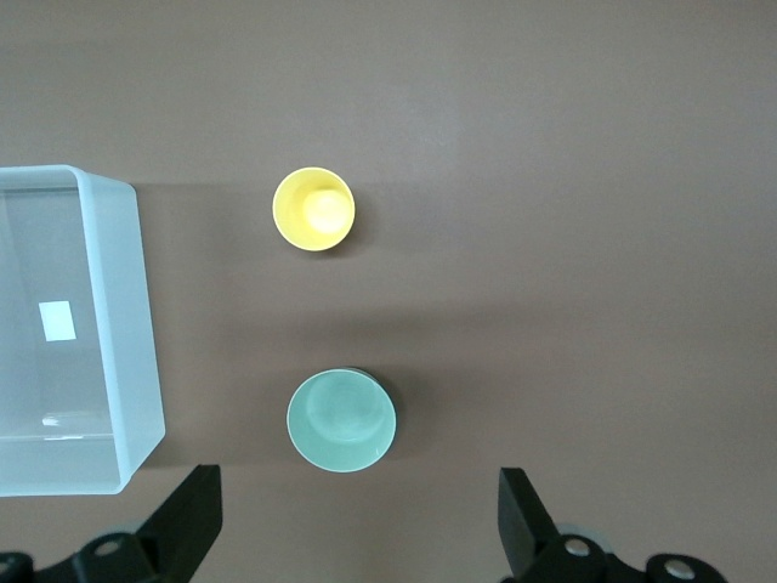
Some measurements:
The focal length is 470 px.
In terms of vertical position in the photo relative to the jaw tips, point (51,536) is further down.
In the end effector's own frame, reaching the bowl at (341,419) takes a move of 5.2 cm left, 12.2 cm down and 39.7 cm forward.
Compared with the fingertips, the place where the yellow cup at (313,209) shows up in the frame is higher.
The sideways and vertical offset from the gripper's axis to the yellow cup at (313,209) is 7.7 cm left and 12.7 cm up.
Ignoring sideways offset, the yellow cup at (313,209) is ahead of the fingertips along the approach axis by 36.6 cm.
